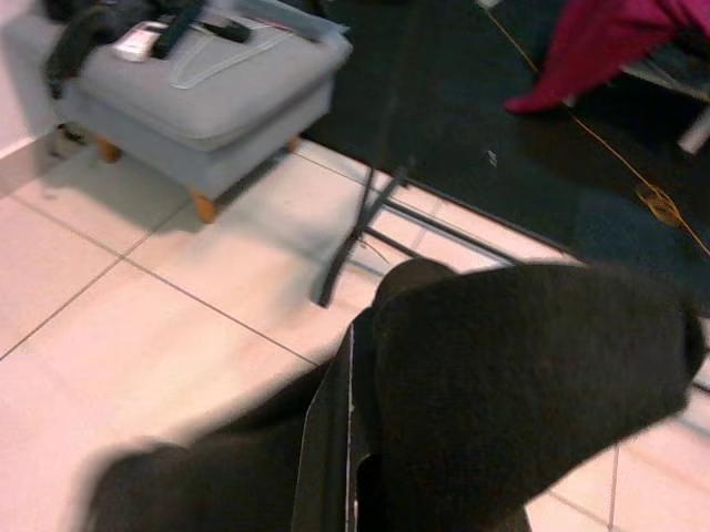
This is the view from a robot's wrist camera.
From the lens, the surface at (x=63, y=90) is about 93.6 centimeters away.
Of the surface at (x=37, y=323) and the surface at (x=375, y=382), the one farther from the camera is the surface at (x=37, y=323).
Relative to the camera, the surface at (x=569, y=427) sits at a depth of 6.2 centimeters.
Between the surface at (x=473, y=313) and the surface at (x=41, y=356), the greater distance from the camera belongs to the surface at (x=41, y=356).
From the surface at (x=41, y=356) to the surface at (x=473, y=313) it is 98.7 centimeters.
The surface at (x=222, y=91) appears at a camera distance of 83.7 centimeters.
